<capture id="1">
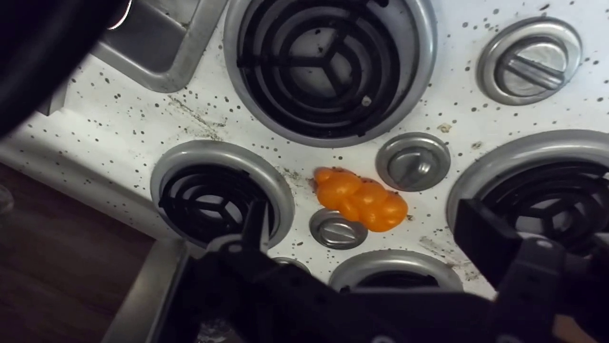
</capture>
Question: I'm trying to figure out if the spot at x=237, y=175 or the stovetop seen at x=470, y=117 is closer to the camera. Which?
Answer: stovetop seen at x=470, y=117

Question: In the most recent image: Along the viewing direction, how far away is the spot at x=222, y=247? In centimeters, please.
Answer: 11.3

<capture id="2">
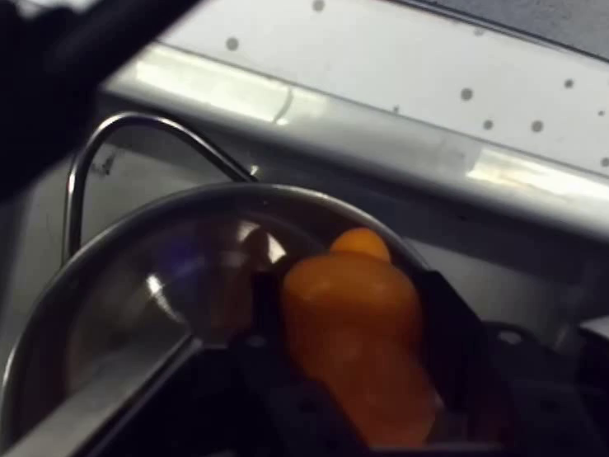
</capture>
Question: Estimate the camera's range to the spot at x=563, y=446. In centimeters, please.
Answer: 9.0

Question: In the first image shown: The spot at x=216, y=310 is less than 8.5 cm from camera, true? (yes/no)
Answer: no

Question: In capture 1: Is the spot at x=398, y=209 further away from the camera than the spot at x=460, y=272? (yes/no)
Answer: no

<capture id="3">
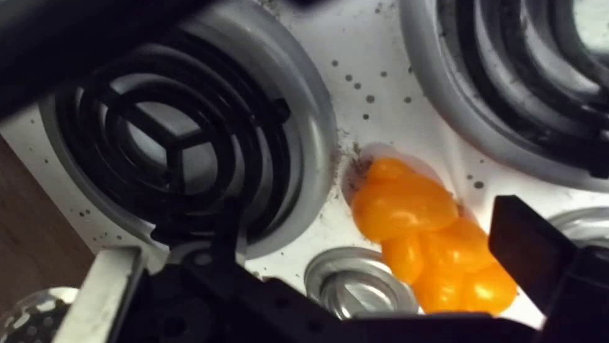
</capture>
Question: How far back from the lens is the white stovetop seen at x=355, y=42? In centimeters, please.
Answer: 15.7

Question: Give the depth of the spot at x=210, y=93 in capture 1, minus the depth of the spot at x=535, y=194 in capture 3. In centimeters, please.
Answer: 9.1

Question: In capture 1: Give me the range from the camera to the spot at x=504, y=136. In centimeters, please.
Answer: 24.5

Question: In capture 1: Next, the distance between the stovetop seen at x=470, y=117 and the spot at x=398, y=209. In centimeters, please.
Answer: 8.7

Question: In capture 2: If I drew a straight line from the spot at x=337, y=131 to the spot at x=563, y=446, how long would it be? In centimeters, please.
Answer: 9.5

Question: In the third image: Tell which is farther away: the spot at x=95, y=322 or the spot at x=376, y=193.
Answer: spot at x=376, y=193

